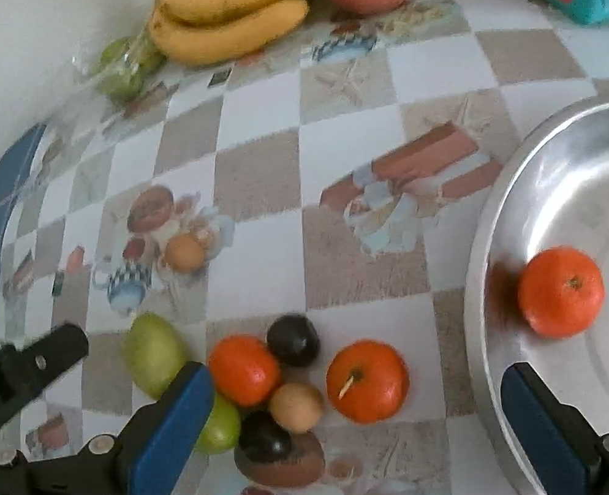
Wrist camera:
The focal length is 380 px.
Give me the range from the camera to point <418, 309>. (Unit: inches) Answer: 6.7
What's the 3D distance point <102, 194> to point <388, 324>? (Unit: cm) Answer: 28.2
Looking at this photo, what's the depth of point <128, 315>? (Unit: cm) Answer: 24.7
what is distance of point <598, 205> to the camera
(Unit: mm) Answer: 147
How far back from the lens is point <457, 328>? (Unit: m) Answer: 0.160
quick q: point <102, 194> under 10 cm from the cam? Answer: No.
